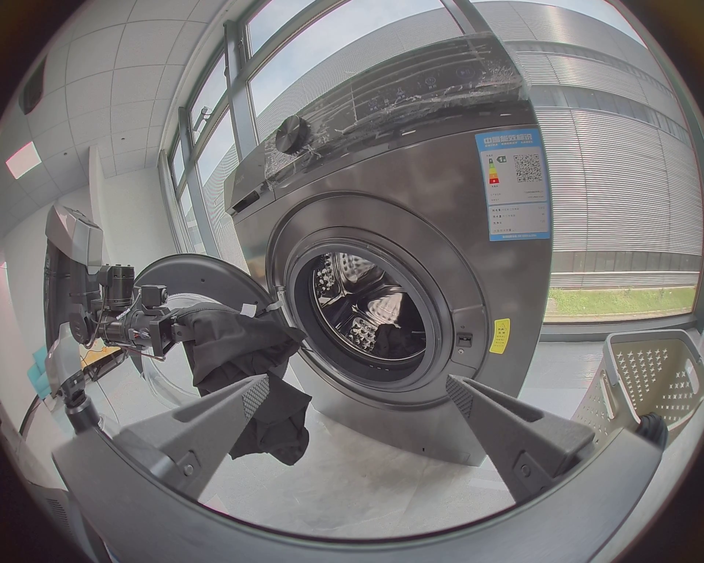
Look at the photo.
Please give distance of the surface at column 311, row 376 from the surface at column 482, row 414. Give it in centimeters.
Approximately 52.2 centimeters
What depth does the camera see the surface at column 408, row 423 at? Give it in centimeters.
Approximately 36.4 centimeters
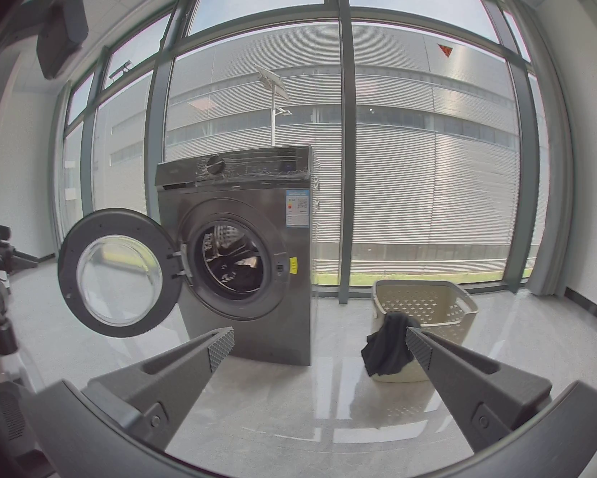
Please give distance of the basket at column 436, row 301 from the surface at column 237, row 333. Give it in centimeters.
Approximately 85.8 centimeters
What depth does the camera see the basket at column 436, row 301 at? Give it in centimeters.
Approximately 67.2 centimeters
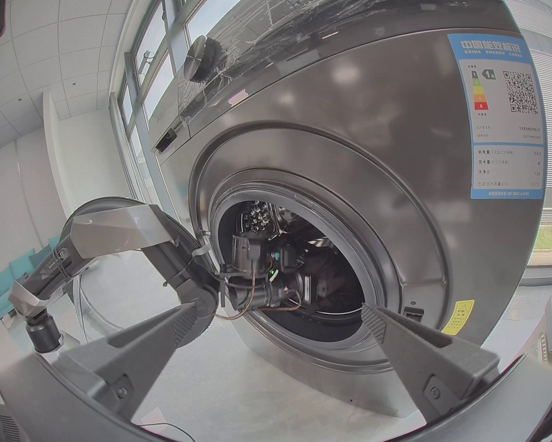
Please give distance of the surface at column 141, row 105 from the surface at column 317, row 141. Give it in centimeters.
Approximately 293.7 centimeters
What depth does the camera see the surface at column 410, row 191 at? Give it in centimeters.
Approximately 11.1 centimeters
